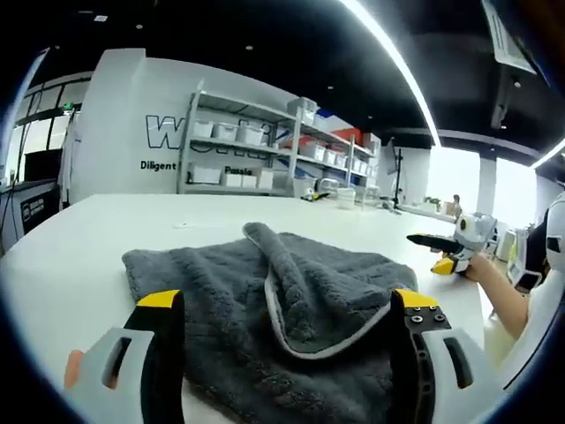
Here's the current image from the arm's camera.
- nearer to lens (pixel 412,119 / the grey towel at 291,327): The grey towel at 291,327.
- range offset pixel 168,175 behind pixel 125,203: 1.63 m.
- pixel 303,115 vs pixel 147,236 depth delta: 2.34 m.
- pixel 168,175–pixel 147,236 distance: 2.32 m.
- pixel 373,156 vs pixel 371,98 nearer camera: Pixel 371,98.
